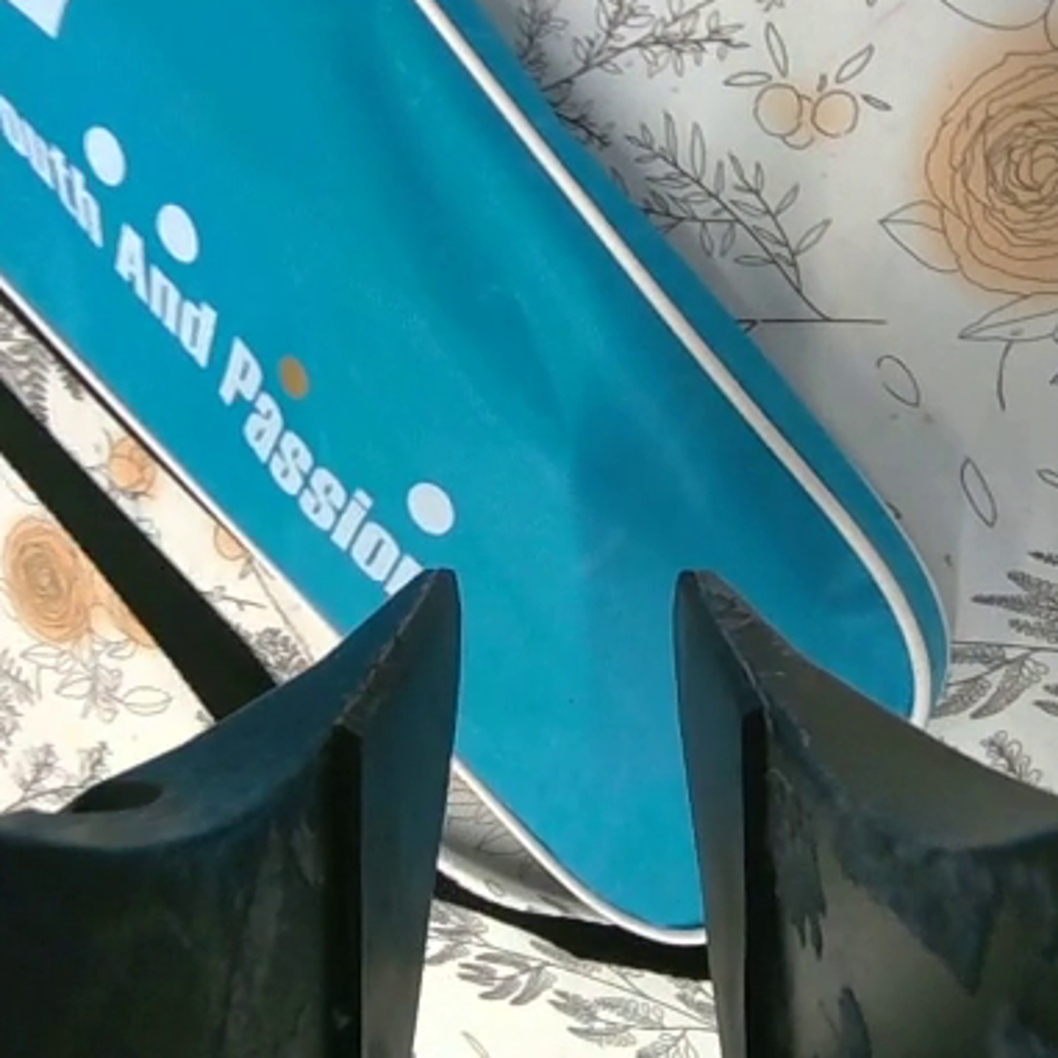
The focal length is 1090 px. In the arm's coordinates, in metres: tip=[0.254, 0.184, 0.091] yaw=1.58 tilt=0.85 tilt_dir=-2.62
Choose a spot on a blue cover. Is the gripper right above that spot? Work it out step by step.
Blue cover: pixel (106, 9)
Going straight down, the gripper lands at: (690, 533)
Offset right in the picture ~ -0.118 m
Offset up in the picture ~ 0.098 m
Picture right, in the arm's axes = (cos(yaw), sin(yaw)) = (cos(1.58), sin(1.58)) = (-0.009, 1.000)
Picture up, in the arm's axes = (-sin(yaw), cos(yaw)) = (-1.000, -0.009)
Move = offset right * picture right + offset up * picture up = -0.118 * (-0.009, 1.000) + 0.098 * (-1.000, -0.009) = (-0.097, -0.119) m
Goal = tip + move = (0.254, 0.184) + (-0.097, -0.119) = (0.157, 0.065) m
Length of the move = sqrt((-0.097)**2 + (-0.119)**2) = 0.154 m
Lined up (within 0.02 m)? 0.154 >= 0.02, so no
